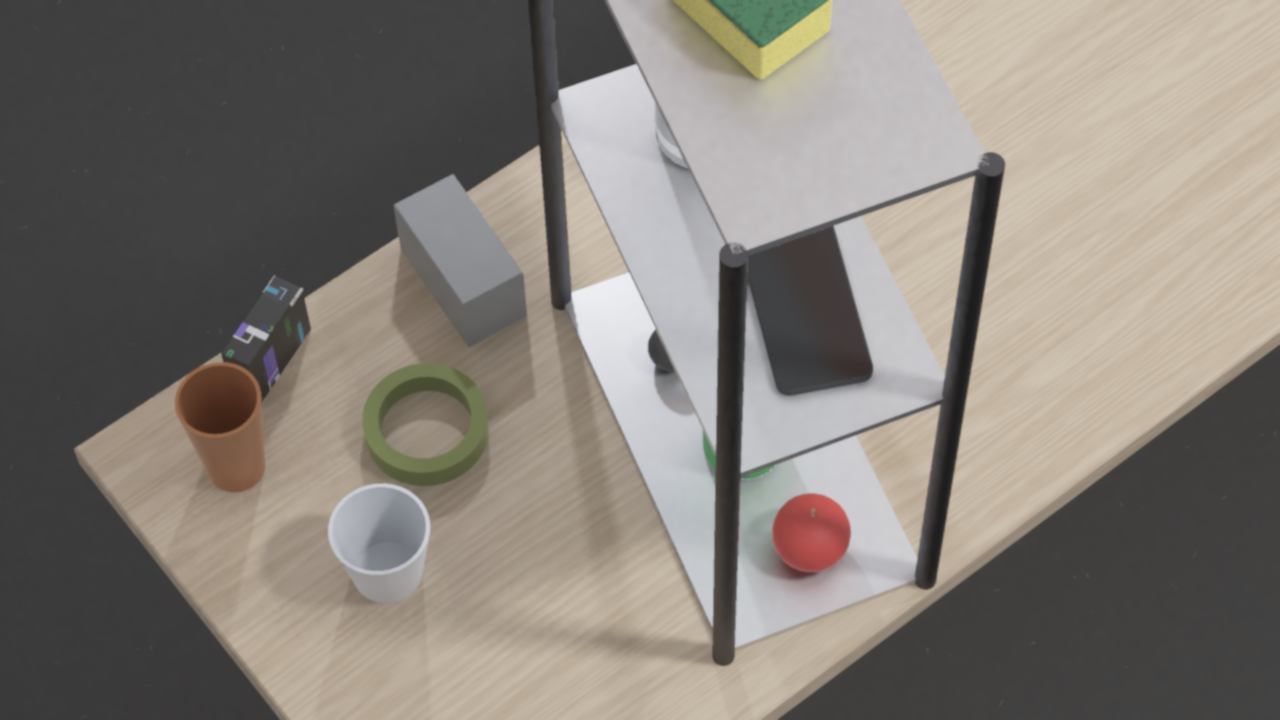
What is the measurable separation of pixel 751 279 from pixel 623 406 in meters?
0.325

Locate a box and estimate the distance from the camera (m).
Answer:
[270,333], 2.436 m

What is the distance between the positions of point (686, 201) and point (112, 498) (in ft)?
1.857

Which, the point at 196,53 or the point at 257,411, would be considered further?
the point at 196,53

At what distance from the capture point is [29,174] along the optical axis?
3.339m

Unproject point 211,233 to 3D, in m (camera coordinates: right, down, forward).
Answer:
(-0.471, -0.139, 3.297)

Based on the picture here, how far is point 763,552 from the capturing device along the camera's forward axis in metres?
2.399

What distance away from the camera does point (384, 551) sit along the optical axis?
7.899ft

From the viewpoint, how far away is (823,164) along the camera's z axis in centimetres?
187.6

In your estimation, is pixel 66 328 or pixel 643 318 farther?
pixel 66 328

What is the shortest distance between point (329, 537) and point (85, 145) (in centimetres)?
115.6

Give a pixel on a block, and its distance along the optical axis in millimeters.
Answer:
(461, 260), 2465 millimeters

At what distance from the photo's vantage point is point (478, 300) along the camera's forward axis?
8.046ft

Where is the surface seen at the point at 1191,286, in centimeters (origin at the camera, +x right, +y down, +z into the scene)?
(46.5, -6.2, 252.6)

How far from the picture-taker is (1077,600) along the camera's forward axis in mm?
3062

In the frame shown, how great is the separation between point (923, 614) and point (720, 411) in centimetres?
110.2

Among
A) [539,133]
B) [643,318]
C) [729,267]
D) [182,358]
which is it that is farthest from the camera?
[182,358]

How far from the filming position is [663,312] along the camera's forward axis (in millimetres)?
2167

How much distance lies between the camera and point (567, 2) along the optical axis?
3447mm
